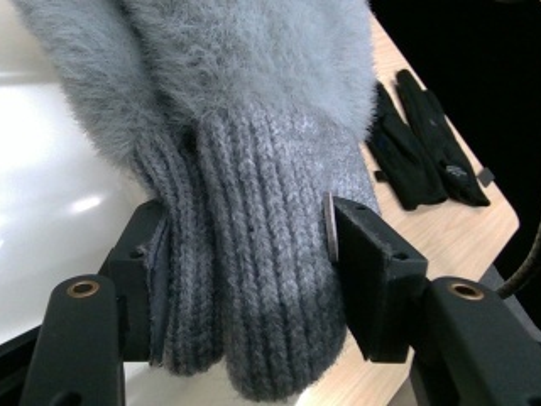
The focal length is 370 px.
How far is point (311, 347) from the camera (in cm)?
8.0
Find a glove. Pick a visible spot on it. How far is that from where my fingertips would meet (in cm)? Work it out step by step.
Where the fingertips would meet: at (251, 223), depth: about 11.2 cm
Glove: at (423, 109), depth: about 51.0 cm
Forward = object depth - fingertip depth = 51.0 - 11.2 = 39.8 cm
Right of the fingertips: about 27.9 cm
Down from the fingertips: about -13.7 cm
Straight-line distance = sqrt(forward^2 + right^2 + down^2) = sqrt(39.8^2 + 27.9^2 + (-13.7)^2) = 50.5 cm
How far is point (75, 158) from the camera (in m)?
0.25
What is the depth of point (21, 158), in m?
0.23
